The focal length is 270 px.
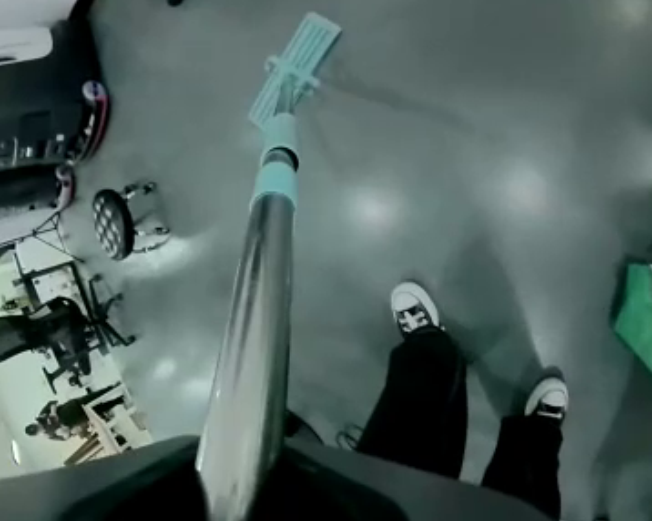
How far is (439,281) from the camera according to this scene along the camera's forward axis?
2.383 feet

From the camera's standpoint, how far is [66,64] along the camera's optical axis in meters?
0.843

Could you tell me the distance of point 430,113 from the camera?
2.073 feet

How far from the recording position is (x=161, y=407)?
74.29 inches

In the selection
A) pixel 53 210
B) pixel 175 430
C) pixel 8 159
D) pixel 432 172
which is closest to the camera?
pixel 432 172

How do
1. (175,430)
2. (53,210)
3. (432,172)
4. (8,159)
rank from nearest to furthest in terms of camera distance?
1. (432,172)
2. (8,159)
3. (53,210)
4. (175,430)

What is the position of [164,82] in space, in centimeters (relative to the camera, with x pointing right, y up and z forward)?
(-58.6, 74.1, 89.1)

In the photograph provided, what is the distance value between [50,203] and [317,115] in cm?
221.8

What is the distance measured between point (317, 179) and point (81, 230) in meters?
2.056

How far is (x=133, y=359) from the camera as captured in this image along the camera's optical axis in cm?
184.3

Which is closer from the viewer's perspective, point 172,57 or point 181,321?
point 172,57

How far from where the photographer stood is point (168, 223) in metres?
1.108

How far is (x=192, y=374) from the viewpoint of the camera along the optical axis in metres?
1.413

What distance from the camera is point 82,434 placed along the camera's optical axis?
2.301 meters

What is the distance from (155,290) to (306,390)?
39.19 inches

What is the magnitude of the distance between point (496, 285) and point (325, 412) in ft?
2.504

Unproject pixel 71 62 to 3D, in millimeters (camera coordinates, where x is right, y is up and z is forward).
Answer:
(-1164, 1084, 867)

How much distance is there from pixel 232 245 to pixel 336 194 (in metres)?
0.442

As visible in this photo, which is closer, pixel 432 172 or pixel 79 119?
pixel 432 172

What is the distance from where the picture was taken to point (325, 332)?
36.10 inches

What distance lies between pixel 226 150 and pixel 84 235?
1680mm

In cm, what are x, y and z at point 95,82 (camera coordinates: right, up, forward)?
(-108.2, 97.9, 97.7)

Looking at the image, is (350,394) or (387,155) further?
(350,394)
